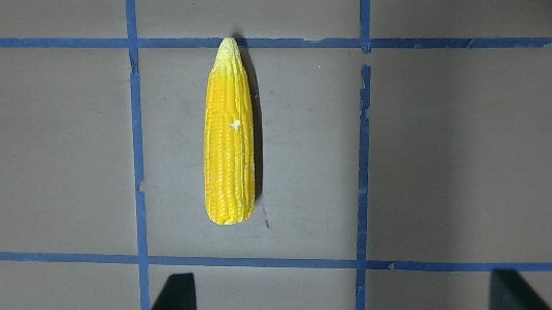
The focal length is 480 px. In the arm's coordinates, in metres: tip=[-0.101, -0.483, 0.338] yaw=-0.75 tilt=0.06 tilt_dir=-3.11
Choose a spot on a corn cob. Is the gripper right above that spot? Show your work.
Corn cob: at (229, 133)
Spot straight below the gripper: (328, 115)
Offset right in the picture: about -0.097 m
Offset up in the picture: about -0.011 m
Picture right, in the arm's axes = (cos(yaw), sin(yaw)) = (cos(-0.75), sin(-0.75)) = (0.732, -0.682)
Picture up, in the arm's axes = (-sin(yaw), cos(yaw)) = (0.682, 0.732)
Move = offset right * picture right + offset up * picture up = -0.097 * (0.732, -0.682) + (-0.011) * (0.682, 0.732) = (-0.079, 0.058) m
Goal = tip + move = (-0.101, -0.483) + (-0.079, 0.058) = (-0.180, -0.425) m
Length of the move = sqrt((-0.079)^2 + 0.058^2) = 0.098 m
Lined up (within 0.02 m)? 0.098 >= 0.02, so no
